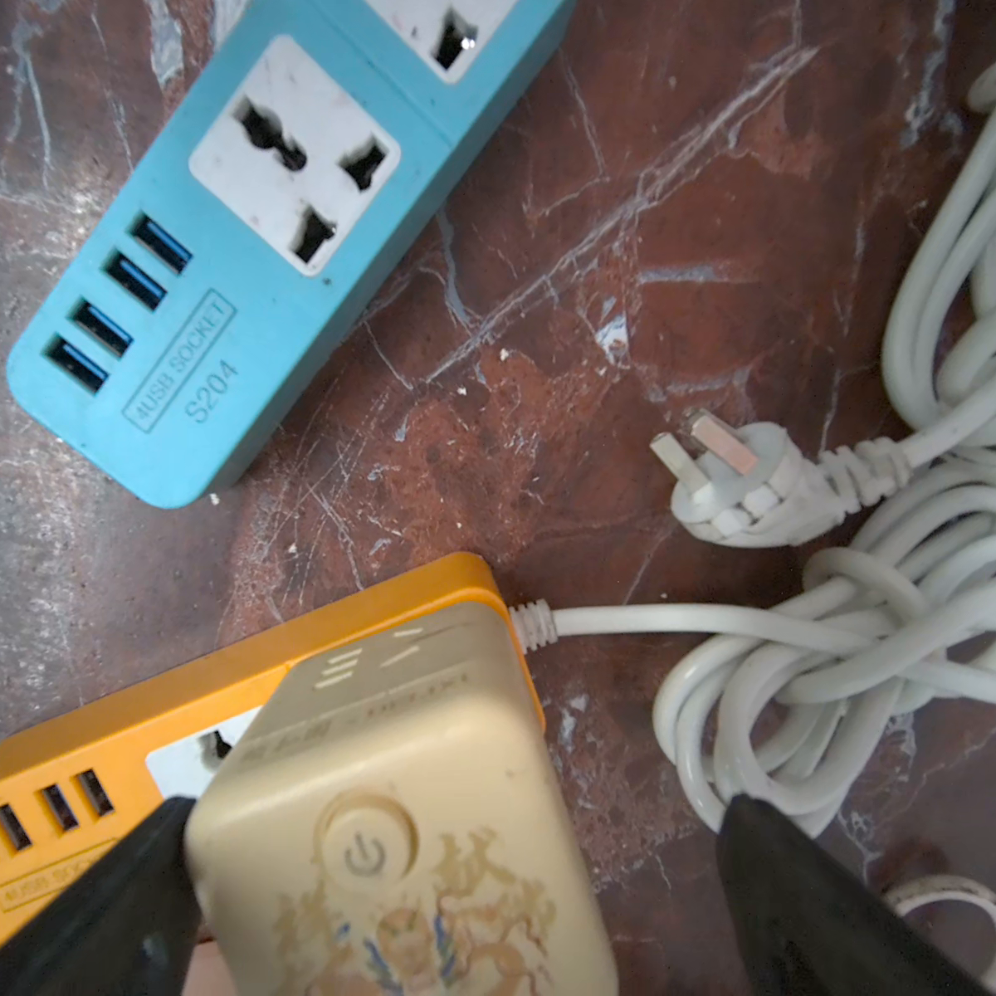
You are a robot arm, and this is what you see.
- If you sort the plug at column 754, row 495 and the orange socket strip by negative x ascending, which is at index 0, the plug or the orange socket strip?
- The plug
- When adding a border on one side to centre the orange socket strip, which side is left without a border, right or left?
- Right
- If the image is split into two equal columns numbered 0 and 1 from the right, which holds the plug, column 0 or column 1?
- Column 0
